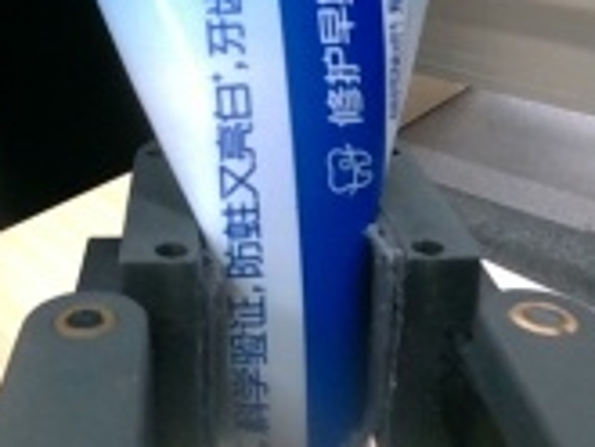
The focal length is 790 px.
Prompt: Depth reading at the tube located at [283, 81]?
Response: I'd estimate 7.9 cm.

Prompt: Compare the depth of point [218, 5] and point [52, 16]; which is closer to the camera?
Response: That would be point [218, 5].

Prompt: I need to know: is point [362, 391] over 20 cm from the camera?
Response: No.

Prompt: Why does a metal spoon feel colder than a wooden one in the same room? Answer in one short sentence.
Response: Metal conducts heat away from your hand faster than wood does.

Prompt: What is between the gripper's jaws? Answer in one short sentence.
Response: A white and blue tube with Chinese writing on it is between the jaws.

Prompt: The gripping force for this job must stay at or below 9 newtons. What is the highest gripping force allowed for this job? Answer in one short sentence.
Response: The highest gripping force allowed is 9 newtons.

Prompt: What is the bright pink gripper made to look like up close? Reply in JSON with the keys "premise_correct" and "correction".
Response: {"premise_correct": false, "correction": "The gripper is dark grey, not bright pink."}

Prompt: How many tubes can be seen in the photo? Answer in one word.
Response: One

